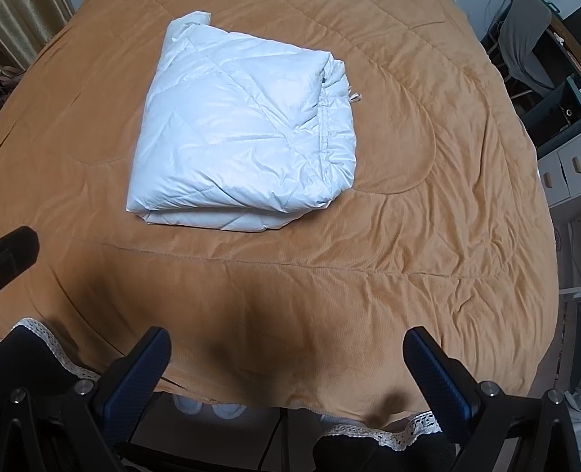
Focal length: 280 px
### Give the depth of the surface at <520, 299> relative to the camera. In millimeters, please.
Roughly 409 mm from the viewpoint.

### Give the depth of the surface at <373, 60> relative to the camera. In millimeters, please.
Roughly 530 mm from the viewpoint.

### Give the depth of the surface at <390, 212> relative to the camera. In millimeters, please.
Roughly 432 mm from the viewpoint.

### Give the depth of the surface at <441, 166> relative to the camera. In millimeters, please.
Roughly 472 mm from the viewpoint.

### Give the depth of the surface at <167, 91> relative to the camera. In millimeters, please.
Roughly 339 mm from the viewpoint.

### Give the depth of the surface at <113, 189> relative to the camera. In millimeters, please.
Roughly 379 mm from the viewpoint.

